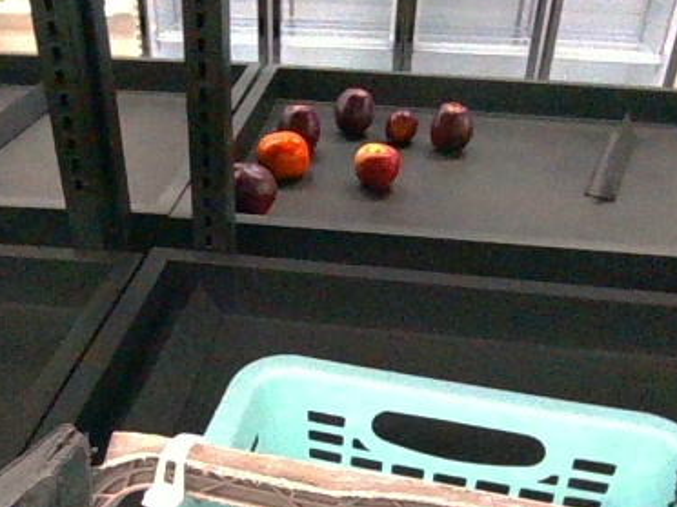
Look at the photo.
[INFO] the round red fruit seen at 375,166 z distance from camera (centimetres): 120
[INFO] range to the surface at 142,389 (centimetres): 71
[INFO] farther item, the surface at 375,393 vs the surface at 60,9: surface at 60,9
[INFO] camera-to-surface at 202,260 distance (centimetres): 83
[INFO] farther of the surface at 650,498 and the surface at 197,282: surface at 197,282
